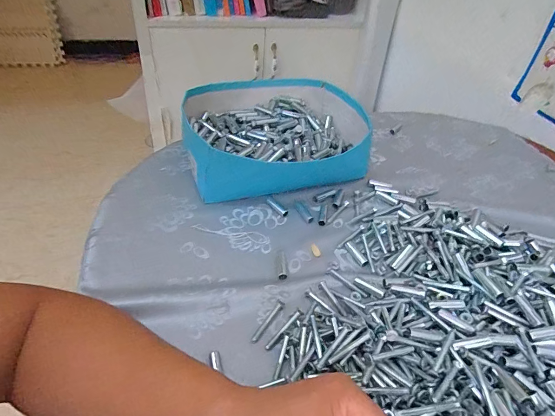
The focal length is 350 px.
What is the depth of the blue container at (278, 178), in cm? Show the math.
Edges: (183, 145), (369, 117)
Real size: about 32.0 cm
Size in pixels = sqrt((369 - 183)^2 + (145 - 117)^2) = 188 px
Distance from the camera = focal length * real size / size in pixels = 350 * 32.0 / 188 = 59.6 cm
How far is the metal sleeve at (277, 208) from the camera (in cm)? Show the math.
Edges: (266, 198), (287, 215)
Real size: about 4.0 cm
Size in pixels = sqrt((287 - 266)^2 + (215 - 198)^2) = 27 px
Distance from the camera = focal length * real size / size in pixels = 350 * 4.0 / 27 = 51.9 cm
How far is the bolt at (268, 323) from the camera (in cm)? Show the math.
Edges: (282, 301), (252, 343)
Real size: about 5.7 cm
Size in pixels = sqrt((282 - 252)^2 + (343 - 301)^2) = 52 px
Distance from the camera = focal length * real size / size in pixels = 350 * 5.7 / 52 = 38.4 cm
